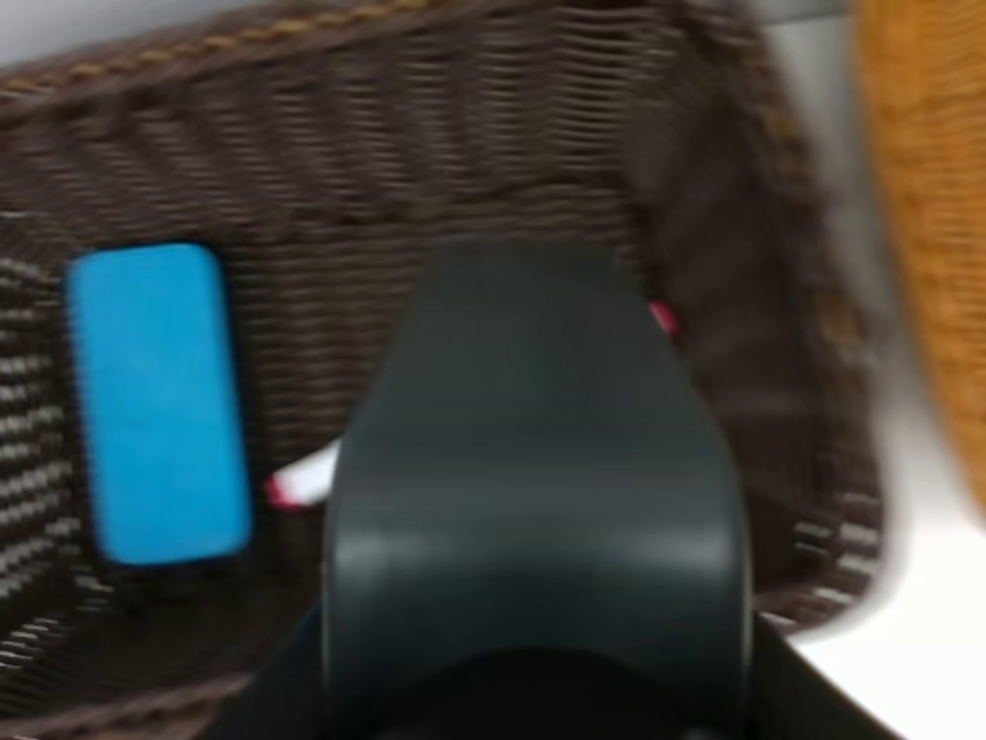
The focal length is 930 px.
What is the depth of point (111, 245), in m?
0.345
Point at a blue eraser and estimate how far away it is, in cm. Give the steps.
Pixel: (156, 401)
Opposite edges: (139, 247), (178, 562)
Span in the image = √((178 − 139)² + (562 − 247)²) = 317 px
True span ≈ 11.3 cm
Distance = focal length × true span ÷ span in the image = 930 × 11.3 ÷ 317 = 33.2 cm
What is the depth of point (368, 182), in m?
0.323
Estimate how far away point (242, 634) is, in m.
0.288
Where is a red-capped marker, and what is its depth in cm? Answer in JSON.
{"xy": [304, 477], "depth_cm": 32.9}
